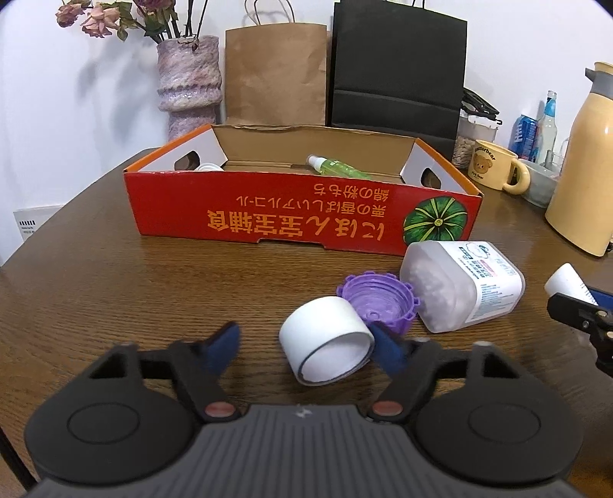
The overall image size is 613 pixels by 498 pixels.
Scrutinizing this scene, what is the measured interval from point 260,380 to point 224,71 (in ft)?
1.979

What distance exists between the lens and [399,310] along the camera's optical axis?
172 mm

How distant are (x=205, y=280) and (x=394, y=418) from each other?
0.188 m

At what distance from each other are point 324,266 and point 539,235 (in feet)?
1.115

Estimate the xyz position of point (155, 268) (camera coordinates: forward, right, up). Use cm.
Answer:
(22.4, -12.9, -1.1)

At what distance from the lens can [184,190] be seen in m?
0.227

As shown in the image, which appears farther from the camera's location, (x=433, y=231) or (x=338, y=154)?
(x=338, y=154)

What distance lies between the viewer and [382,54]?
0.406 meters

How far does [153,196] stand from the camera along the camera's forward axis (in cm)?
23.4

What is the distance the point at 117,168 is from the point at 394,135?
0.508m

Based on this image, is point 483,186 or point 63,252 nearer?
point 63,252

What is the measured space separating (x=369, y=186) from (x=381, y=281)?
0.245 ft

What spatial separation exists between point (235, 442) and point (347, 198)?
19.7cm

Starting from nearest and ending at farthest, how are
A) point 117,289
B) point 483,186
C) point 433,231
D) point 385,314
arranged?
point 385,314 < point 117,289 < point 433,231 < point 483,186

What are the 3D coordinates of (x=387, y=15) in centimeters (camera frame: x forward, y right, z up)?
(36.1, 14.8, 42.9)

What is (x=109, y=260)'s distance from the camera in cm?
22.9

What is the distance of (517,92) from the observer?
49.5 centimetres

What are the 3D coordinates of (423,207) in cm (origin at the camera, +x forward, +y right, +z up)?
(21.8, 9.8, 3.9)

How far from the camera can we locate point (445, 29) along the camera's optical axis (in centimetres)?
35.8

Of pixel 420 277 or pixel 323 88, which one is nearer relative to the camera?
pixel 420 277

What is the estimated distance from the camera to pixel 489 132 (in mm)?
472

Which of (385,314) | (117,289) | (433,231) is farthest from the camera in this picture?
(433,231)

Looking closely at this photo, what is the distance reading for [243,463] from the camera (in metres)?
0.043
